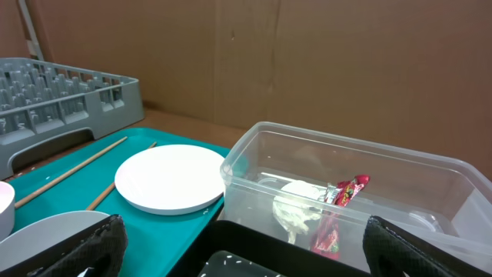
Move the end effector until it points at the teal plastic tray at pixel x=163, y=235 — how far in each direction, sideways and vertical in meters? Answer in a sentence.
You'd go 0.104 meters left and 0.174 meters down.
